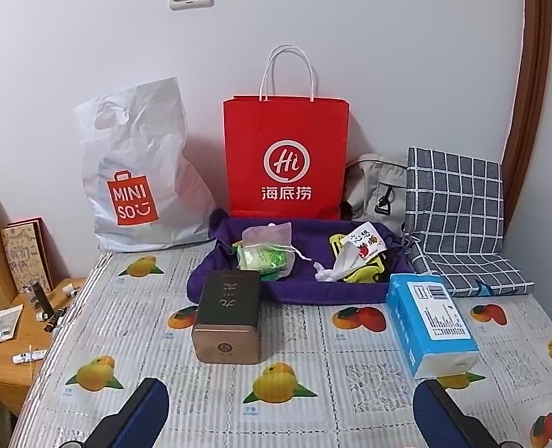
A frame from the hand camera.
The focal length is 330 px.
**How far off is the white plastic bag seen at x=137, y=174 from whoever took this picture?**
Its depth is about 50.9 centimetres.

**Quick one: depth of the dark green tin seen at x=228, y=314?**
It's 38.1 centimetres away.

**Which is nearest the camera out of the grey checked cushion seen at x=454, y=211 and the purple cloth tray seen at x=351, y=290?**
The purple cloth tray is closest.

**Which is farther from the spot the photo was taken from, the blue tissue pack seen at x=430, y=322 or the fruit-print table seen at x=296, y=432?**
That would be the blue tissue pack.

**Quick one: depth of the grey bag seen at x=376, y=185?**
The grey bag seen at x=376, y=185 sits about 65.1 centimetres away.

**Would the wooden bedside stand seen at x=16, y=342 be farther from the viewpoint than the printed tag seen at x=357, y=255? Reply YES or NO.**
YES.

